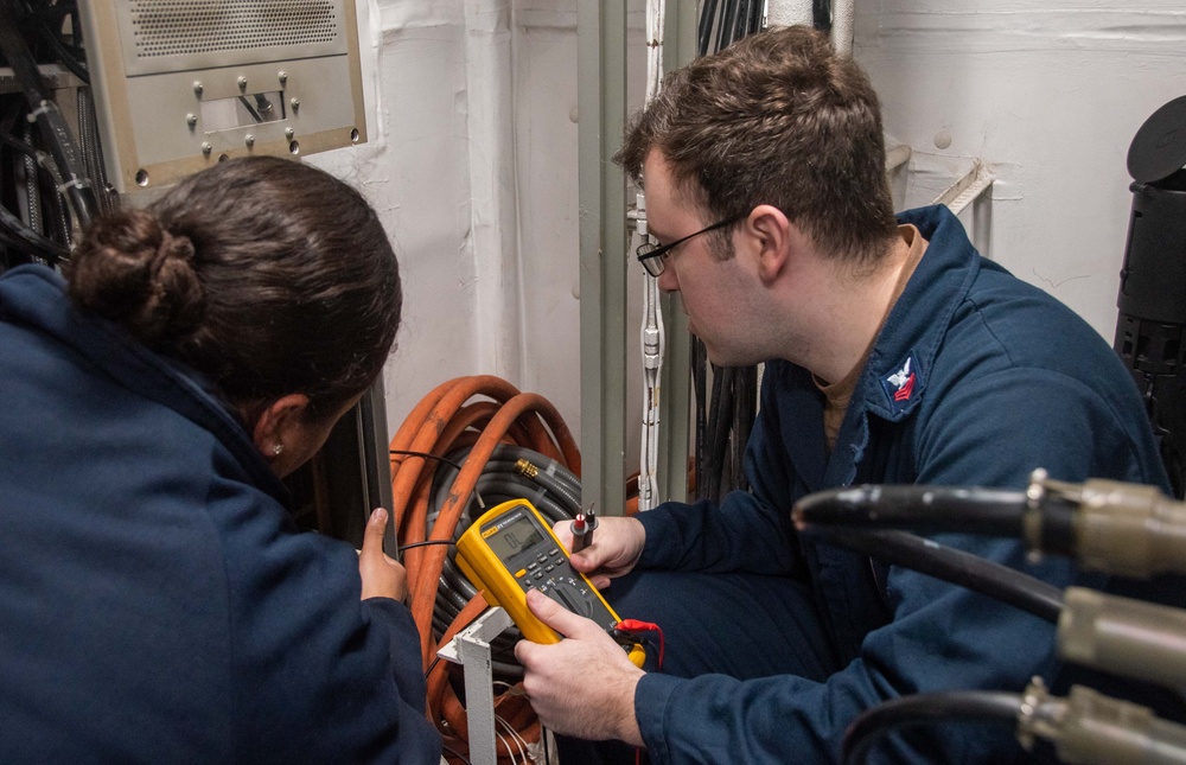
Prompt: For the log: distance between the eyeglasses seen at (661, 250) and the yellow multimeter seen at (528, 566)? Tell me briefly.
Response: approx 30.0 cm

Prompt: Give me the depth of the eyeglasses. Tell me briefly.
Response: The depth is 120.8 cm.

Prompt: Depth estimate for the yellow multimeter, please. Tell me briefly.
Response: The yellow multimeter sits about 118.2 cm away.

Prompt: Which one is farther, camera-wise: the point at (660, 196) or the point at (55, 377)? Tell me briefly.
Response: The point at (660, 196) is deeper.

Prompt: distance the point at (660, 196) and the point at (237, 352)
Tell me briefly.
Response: roughly 42.1 cm

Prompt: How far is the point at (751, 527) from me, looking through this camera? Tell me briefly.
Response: Close to 138.1 cm.

